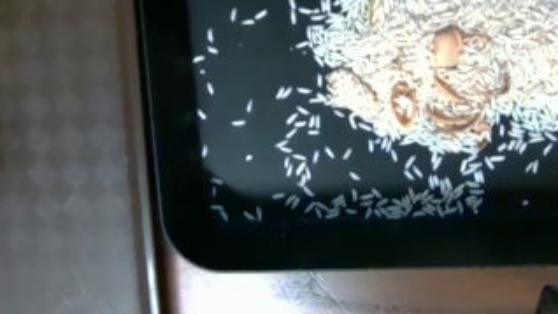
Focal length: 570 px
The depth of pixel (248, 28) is 26.5 centimeters.
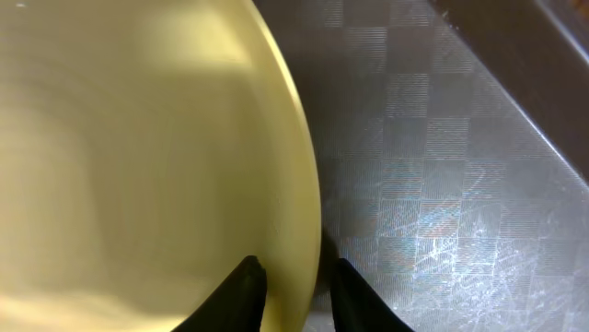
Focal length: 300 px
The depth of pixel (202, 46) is 8.1 centimeters.
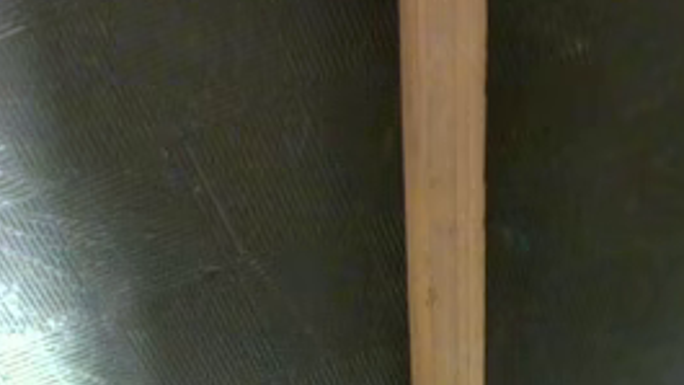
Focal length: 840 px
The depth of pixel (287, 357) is 8.4 centimeters.
